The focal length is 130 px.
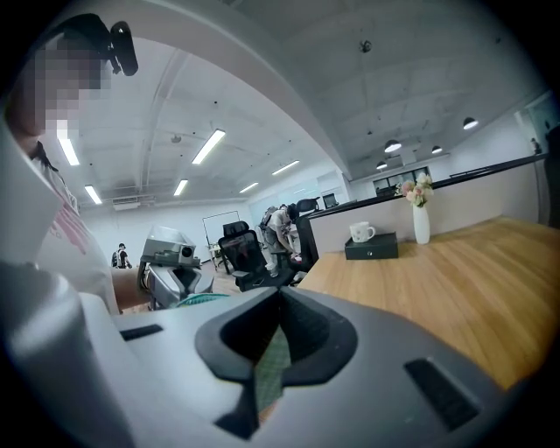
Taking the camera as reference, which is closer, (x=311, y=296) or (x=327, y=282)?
(x=311, y=296)

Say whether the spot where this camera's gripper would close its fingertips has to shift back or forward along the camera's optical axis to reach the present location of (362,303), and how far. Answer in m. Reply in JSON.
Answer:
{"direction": "forward", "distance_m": 0.185}

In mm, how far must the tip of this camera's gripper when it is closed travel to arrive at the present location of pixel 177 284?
107

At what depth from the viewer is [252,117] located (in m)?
2.63

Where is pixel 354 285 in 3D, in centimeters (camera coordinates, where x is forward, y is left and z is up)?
(38.3, -25.4, -22.1)

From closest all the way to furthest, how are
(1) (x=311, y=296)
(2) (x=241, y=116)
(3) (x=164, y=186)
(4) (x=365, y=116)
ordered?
(1) (x=311, y=296) < (2) (x=241, y=116) < (4) (x=365, y=116) < (3) (x=164, y=186)

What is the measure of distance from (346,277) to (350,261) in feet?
0.49

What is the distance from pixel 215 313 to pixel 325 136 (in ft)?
8.06

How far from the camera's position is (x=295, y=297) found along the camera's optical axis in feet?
0.28

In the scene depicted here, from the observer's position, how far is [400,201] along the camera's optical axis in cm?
51.7

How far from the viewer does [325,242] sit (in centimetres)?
79.2

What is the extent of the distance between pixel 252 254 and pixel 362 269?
4.183 feet

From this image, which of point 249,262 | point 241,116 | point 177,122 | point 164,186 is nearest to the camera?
point 249,262

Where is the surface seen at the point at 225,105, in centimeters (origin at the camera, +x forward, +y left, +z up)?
(205.3, 111.2, 235.3)

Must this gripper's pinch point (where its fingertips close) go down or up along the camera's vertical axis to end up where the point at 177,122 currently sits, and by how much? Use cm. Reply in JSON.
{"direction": "up", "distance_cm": 208.3}

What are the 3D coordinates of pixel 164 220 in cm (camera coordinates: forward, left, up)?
(373.6, 402.2, -1.7)

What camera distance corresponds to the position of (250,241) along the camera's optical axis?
1579 mm

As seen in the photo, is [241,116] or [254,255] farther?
[241,116]

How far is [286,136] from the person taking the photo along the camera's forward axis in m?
3.71

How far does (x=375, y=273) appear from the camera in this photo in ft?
1.31

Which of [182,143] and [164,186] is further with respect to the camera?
[164,186]

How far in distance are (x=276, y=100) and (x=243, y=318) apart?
151.7 centimetres

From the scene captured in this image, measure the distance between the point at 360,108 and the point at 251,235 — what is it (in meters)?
4.06

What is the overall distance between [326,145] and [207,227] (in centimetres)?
379.2

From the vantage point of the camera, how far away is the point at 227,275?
2971 mm

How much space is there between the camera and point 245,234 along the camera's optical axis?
5.194 ft

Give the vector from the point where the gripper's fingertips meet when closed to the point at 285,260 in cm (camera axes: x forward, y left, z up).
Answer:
(138.9, -7.6, -41.4)
